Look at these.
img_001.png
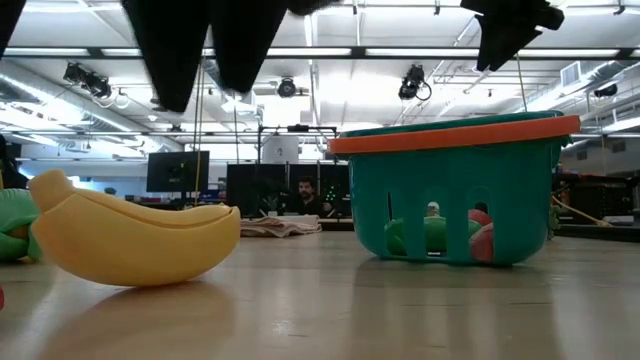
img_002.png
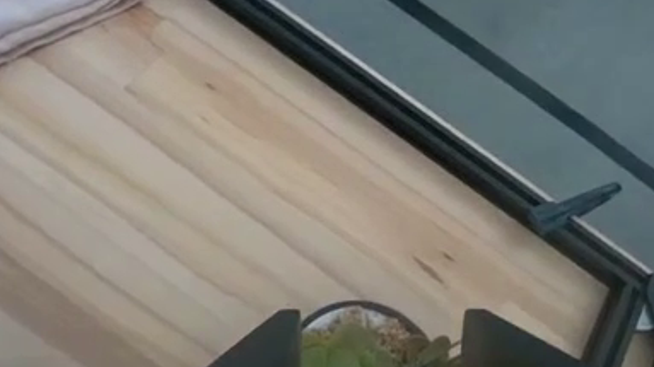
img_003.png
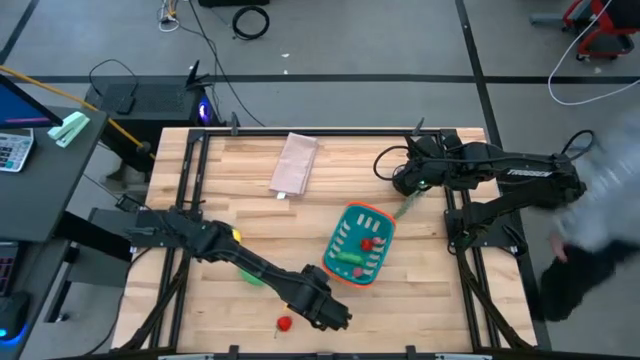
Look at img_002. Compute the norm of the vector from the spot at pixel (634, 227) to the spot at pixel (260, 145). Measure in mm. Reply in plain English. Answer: roughly 1483 millimetres
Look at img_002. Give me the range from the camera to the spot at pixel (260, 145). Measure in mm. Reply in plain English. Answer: I'd say 419 millimetres.
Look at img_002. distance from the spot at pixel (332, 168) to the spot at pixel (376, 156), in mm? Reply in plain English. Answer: It's about 39 millimetres.
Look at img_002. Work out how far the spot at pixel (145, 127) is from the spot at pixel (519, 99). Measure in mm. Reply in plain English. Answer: My estimate is 1456 millimetres.
